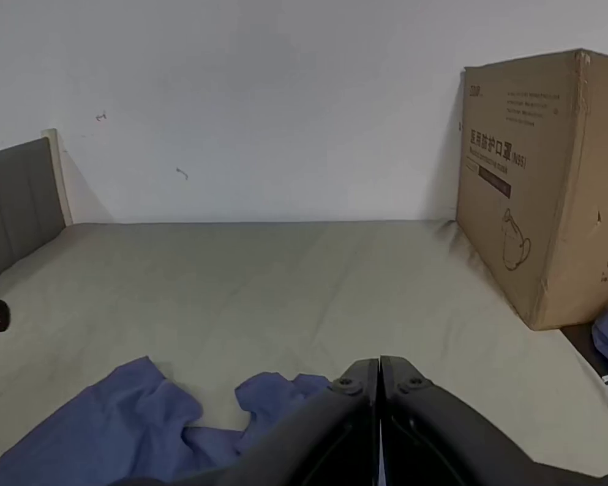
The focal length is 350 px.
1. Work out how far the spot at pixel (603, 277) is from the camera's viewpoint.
Looks like 46.2 cm.
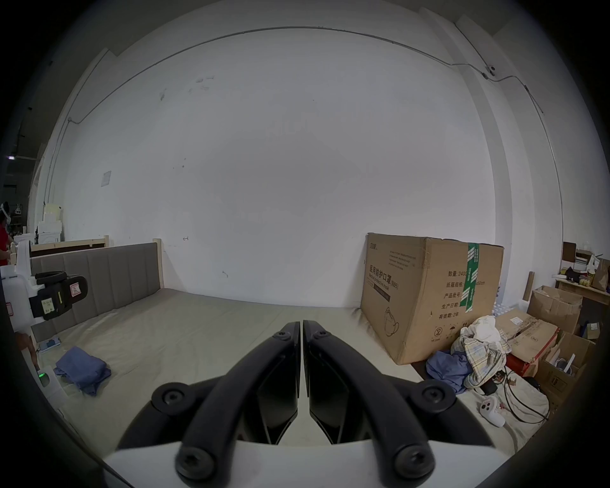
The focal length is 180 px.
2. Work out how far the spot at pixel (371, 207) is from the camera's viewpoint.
Looks like 110.8 cm.
